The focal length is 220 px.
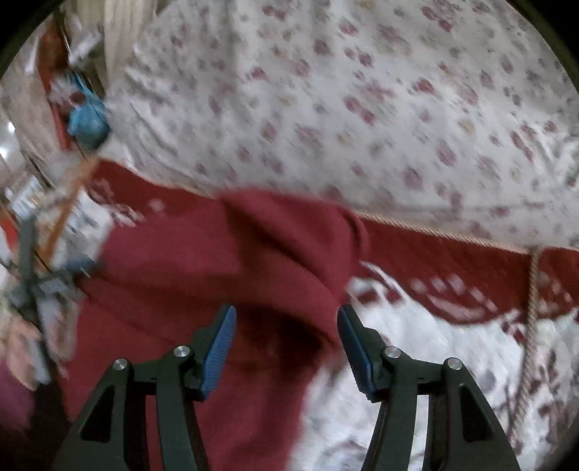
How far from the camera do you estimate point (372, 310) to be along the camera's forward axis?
7.89 inches

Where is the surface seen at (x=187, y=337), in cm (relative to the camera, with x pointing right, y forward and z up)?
(-9.2, 18.1, -8.2)

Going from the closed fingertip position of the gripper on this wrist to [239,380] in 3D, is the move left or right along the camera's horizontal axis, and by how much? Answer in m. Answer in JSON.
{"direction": "left", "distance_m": 0.040}

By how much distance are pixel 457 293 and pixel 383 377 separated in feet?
0.70

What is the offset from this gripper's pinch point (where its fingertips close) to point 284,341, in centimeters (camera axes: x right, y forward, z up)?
(-0.2, 4.0, -3.7)

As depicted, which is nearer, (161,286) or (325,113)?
(161,286)

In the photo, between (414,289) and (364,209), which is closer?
(414,289)

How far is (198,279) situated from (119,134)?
72.7 cm

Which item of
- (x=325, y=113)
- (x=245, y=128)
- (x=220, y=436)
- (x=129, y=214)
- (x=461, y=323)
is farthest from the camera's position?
(x=129, y=214)

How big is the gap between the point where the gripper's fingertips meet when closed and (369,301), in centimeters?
11.4

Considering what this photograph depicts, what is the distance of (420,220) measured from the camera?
0.27 m

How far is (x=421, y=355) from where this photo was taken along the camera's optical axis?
162 mm

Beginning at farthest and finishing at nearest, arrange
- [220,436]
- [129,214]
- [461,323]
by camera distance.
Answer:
[129,214] > [461,323] > [220,436]

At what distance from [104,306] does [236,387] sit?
209mm

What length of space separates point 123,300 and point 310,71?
0.40 meters

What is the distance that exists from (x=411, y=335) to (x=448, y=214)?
0.574 feet

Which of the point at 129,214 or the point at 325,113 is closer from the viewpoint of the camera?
the point at 325,113

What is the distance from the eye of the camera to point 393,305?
0.20 metres

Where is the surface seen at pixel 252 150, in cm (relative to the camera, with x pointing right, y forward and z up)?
(-5.4, 33.4, 16.2)

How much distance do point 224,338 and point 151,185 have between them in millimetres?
539

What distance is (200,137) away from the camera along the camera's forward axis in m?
0.37

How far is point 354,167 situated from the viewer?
0.910ft

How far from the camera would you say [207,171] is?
39.5 cm

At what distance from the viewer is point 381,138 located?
24.7 cm

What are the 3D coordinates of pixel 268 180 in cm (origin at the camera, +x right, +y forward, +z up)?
(-2.8, 34.6, 11.2)

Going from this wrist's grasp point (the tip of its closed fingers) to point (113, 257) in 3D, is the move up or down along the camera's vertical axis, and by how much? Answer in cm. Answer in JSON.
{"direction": "up", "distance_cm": 2.7}

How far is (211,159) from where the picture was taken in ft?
1.24
